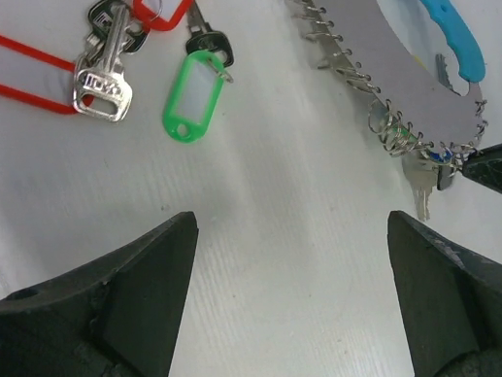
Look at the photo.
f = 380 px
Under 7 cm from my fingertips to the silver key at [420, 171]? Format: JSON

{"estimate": false}

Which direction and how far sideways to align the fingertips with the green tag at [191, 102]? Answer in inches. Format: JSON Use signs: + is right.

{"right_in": -1.9}

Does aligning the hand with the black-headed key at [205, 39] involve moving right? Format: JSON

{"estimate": false}

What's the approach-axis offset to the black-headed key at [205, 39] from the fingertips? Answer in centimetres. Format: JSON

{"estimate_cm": 9.6}

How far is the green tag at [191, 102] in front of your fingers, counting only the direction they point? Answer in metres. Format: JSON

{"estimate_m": 0.067}

